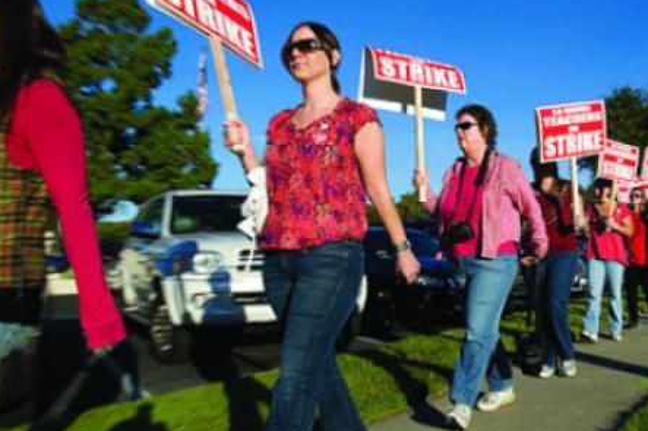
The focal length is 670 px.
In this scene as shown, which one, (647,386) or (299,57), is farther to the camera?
(647,386)

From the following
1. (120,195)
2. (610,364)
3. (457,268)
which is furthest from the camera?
(120,195)

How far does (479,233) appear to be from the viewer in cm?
403

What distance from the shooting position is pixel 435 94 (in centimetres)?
699

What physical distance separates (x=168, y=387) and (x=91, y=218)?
408cm

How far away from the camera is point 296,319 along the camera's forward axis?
253 cm

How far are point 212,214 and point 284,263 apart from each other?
16.8 ft

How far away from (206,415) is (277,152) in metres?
2.07

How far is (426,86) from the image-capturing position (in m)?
6.80

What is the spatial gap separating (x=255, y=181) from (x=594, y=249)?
229 inches

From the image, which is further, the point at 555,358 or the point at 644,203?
the point at 644,203

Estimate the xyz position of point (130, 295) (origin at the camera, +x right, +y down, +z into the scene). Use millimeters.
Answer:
(-2323, 969, 8070)

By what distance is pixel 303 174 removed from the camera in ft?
8.61

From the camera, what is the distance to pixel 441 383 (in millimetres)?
4937

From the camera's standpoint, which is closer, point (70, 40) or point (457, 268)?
point (457, 268)

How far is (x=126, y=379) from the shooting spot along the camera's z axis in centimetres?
590

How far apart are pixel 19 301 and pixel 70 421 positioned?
2569 mm

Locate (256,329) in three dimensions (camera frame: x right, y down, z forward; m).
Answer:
(-0.69, 1.17, 6.86)

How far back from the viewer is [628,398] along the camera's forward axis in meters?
4.64

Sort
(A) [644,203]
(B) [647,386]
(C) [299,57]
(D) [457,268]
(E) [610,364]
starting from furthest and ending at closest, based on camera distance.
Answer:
(A) [644,203] > (E) [610,364] > (B) [647,386] > (D) [457,268] > (C) [299,57]

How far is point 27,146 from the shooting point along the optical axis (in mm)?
1770

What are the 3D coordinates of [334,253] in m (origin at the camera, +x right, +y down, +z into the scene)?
(0.04, 0.15, 2.56)

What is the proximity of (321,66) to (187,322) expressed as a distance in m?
4.21
